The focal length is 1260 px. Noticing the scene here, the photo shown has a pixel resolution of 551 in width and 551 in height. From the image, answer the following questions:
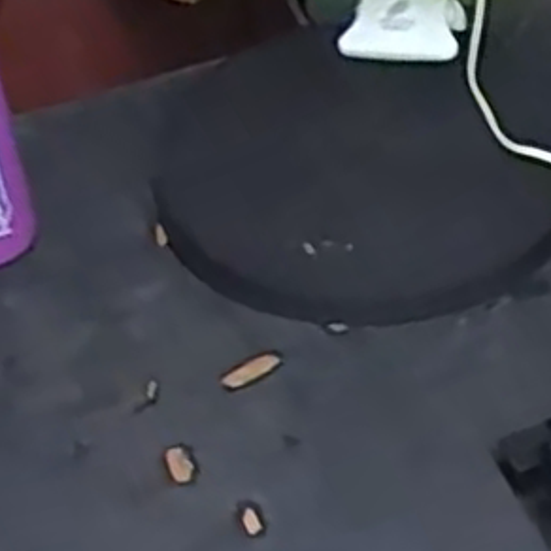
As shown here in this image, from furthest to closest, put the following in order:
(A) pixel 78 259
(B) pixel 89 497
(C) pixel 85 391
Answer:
(A) pixel 78 259 > (C) pixel 85 391 > (B) pixel 89 497

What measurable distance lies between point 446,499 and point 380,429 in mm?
62

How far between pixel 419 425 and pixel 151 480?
15.2 cm

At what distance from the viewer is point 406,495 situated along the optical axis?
26.11 inches

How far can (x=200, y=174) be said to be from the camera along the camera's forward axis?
843mm

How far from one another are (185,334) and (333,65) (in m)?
0.268

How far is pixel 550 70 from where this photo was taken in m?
0.951

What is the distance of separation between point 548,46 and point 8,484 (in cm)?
53.8

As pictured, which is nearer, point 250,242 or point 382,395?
point 382,395

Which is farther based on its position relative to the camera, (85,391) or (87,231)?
(87,231)

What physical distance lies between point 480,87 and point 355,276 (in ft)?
0.682

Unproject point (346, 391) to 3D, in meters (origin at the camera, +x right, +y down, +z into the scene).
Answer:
(0.041, 0.067, 0.724)

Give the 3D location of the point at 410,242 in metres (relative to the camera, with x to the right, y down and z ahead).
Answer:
(0.084, -0.020, 0.784)

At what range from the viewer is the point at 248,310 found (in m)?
0.764

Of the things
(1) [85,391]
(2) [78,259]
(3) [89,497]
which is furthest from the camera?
(2) [78,259]

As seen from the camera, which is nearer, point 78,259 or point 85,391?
point 85,391

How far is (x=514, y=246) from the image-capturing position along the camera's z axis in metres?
0.783

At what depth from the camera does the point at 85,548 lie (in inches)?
24.99

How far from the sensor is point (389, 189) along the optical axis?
78.8 centimetres

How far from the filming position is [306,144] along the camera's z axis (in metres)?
0.799

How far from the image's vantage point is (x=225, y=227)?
2.657ft

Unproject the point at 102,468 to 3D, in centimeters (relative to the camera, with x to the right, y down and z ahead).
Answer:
(-9.6, 10.7, 69.4)

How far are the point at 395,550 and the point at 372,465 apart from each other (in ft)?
0.192
